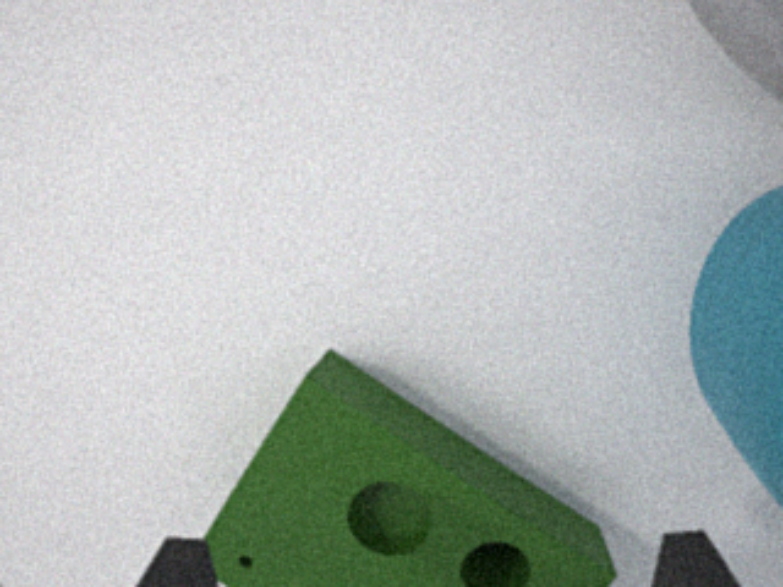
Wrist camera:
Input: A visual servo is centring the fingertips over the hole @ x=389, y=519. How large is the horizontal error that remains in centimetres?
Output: 2.7
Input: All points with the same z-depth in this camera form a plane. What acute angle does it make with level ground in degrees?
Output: 10
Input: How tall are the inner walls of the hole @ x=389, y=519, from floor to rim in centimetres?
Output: 1.3
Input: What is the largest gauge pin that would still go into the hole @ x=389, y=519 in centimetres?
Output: 2.8
